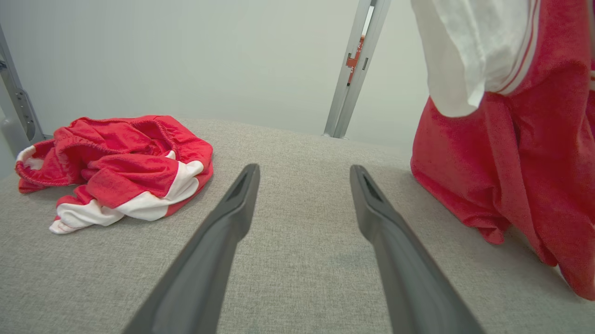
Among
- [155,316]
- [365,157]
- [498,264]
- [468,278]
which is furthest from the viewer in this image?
[365,157]

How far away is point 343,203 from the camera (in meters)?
0.28

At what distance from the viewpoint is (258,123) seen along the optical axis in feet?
2.48

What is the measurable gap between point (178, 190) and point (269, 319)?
5.60 inches

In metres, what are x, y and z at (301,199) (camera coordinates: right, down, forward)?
(0.005, 0.048, 0.275)

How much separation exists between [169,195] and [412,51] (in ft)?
2.37

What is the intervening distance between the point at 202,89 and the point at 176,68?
88mm

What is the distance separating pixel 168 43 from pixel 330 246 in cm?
69.1

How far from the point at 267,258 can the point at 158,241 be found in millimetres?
99

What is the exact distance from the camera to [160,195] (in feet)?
0.69

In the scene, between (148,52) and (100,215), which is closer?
(100,215)

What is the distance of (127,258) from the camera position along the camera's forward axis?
18.5cm

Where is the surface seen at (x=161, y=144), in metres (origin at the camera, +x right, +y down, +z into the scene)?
(-0.165, -0.019, 0.274)

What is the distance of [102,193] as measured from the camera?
193 mm

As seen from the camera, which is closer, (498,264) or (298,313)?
(298,313)

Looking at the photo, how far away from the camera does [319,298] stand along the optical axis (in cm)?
18.6

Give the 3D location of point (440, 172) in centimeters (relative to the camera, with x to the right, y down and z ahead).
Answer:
(19.8, 1.9, 31.1)

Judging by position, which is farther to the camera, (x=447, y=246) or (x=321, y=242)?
(x=447, y=246)

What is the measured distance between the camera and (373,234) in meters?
0.08

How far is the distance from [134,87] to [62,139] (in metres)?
0.61

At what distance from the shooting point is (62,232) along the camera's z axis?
7.38 inches

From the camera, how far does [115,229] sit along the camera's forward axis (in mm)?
203

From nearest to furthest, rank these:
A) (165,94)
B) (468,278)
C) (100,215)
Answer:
(100,215) < (468,278) < (165,94)
